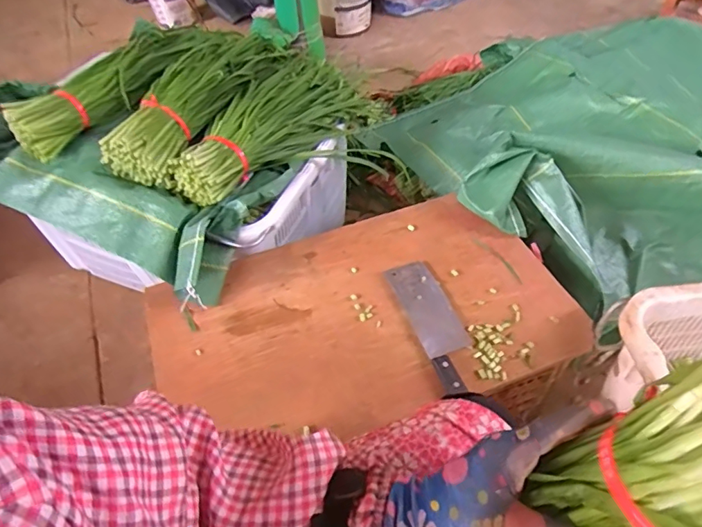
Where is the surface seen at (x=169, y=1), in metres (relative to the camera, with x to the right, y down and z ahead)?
(-0.638, -0.920, 1.742)

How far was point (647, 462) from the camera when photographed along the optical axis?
0.845 ft

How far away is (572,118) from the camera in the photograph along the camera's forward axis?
121.2 centimetres

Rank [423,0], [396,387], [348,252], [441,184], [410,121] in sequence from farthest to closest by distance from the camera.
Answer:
[423,0] → [410,121] → [441,184] → [348,252] → [396,387]

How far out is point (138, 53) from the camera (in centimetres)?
90.7

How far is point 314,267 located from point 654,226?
0.648m

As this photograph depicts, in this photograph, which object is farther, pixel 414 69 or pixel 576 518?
pixel 414 69

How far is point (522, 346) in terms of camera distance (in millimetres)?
697

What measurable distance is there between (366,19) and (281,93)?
107.3cm

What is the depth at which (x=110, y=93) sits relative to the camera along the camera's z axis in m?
0.858

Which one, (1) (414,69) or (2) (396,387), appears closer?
(2) (396,387)

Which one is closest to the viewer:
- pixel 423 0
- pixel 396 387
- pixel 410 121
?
pixel 396 387

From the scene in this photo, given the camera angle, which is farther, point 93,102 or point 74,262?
point 74,262

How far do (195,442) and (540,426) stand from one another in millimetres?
245

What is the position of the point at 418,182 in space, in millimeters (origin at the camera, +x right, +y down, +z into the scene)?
(169, -205, 1245)

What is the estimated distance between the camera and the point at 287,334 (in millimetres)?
724

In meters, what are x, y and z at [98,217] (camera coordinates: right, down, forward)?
(-0.397, -0.072, 0.777)

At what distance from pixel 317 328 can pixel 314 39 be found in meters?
1.219

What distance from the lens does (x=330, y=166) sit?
3.133 feet

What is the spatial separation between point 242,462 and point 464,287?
1.610 feet

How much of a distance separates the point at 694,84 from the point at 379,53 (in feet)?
3.183

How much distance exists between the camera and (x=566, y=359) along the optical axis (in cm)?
68.3

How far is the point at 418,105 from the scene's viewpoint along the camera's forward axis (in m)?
1.410
